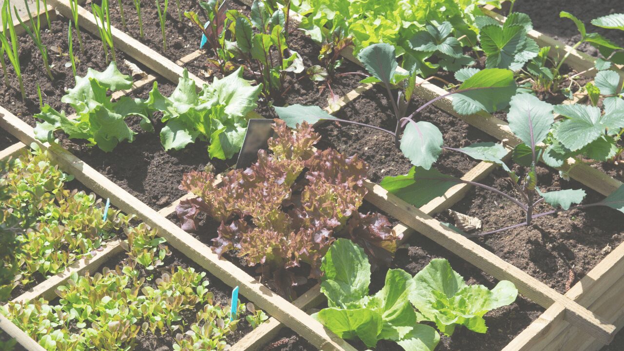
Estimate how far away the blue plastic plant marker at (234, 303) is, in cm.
256.6
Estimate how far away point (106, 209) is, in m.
2.953
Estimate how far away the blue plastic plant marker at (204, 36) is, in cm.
381.4
